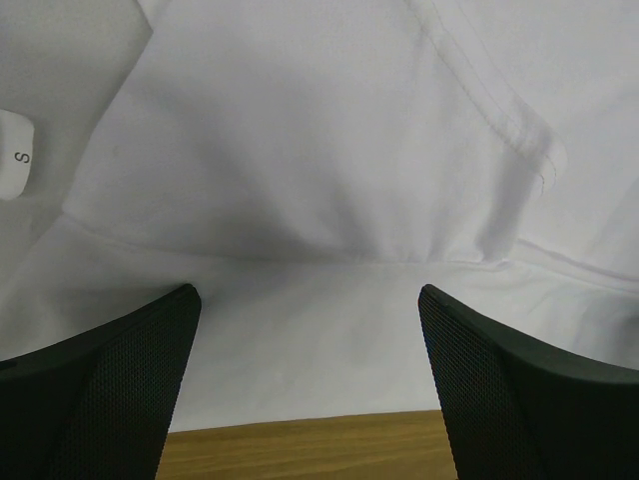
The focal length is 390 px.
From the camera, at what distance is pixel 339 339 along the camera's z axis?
190 mm

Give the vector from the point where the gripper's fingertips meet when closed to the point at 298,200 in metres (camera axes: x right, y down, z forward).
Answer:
(-0.003, -0.036, 0.003)

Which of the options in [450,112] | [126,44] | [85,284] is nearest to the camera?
[126,44]

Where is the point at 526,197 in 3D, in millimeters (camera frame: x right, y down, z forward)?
(102, -24, 194)

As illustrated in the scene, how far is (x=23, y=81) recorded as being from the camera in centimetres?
10.7

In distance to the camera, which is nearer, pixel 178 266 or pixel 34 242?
pixel 34 242

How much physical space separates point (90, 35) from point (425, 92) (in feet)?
0.377

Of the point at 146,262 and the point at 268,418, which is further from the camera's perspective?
the point at 268,418

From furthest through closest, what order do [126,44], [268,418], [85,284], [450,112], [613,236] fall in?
1. [613,236]
2. [268,418]
3. [450,112]
4. [85,284]
5. [126,44]

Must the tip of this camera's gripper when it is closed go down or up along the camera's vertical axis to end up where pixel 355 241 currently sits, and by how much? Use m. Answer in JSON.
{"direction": "up", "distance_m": 0.020}

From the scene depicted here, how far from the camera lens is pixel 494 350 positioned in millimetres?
84

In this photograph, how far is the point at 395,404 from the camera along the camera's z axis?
22.6cm

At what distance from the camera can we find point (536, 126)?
180 millimetres

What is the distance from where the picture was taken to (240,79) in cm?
12.7

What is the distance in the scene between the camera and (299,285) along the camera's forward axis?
0.554 ft

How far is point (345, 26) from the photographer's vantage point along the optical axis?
132 mm

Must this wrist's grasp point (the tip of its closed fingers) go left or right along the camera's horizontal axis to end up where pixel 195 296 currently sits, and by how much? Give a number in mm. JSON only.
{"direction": "left", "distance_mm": 41}

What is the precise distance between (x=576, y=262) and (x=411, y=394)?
128 mm

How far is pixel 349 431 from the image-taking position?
0.224 metres

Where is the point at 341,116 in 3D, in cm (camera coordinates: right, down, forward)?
(0.7, -4.7, 14.5)

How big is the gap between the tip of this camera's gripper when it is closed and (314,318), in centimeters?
3.4

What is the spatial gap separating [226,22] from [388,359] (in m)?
0.170

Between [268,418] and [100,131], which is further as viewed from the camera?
[268,418]

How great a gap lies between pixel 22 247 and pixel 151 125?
57mm

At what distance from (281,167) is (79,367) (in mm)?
91

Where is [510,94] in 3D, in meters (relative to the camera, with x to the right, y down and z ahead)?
(0.081, -0.065, 0.167)

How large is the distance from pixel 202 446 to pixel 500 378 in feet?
0.517
